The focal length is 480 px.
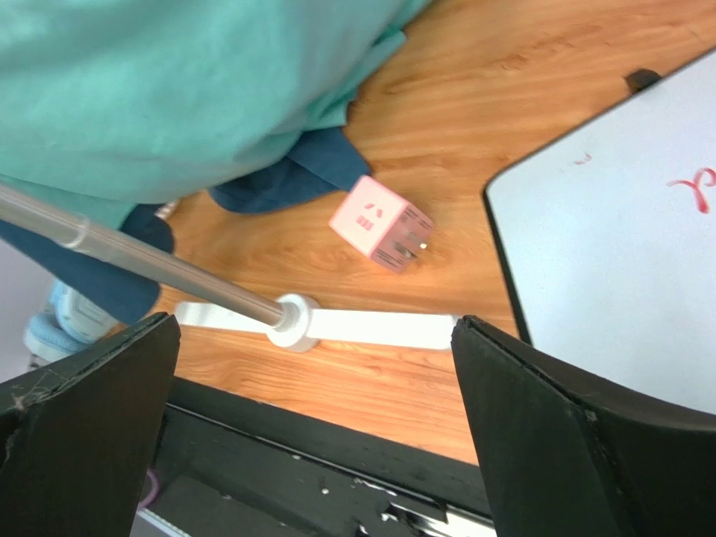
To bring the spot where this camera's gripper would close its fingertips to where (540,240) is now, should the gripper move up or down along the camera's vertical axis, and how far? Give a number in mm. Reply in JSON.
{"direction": "up", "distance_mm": 34}

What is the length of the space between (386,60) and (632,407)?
1.752 ft

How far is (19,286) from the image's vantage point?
0.772 metres

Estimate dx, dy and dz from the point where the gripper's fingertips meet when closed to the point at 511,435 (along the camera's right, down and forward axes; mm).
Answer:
(47, 19, -44)

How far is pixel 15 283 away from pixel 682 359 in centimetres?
91.3

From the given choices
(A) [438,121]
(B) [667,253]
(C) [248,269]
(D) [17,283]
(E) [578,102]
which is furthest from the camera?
(D) [17,283]

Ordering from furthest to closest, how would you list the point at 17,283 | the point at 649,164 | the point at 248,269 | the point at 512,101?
the point at 17,283, the point at 248,269, the point at 512,101, the point at 649,164

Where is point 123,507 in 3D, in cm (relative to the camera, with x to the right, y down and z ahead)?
(-5.4, 5.5, 10.5)

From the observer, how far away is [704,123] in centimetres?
29.7

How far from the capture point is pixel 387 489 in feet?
1.369

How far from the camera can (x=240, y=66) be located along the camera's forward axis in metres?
0.409

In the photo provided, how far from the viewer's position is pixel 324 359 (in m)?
0.481

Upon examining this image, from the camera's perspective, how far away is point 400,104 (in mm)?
518

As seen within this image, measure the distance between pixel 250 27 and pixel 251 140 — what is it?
98mm

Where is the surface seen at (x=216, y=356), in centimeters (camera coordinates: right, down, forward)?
(-17.0, 10.6, 56.2)

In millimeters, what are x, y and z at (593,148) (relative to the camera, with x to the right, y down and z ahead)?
(163, -84, 351)

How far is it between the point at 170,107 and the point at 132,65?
44 millimetres

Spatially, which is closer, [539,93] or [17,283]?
[539,93]

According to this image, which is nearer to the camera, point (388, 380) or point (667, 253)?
point (667, 253)

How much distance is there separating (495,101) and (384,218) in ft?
0.527

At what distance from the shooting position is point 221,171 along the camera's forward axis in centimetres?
47.2

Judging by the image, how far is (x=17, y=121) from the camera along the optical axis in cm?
35.8

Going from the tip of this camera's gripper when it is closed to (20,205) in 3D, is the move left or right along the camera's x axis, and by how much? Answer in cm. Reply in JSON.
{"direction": "left", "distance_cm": 18.5}

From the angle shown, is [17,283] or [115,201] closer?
[115,201]

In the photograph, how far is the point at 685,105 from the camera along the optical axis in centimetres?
32.1

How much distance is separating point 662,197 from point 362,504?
326 mm

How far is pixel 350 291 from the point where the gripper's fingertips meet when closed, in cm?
34.0
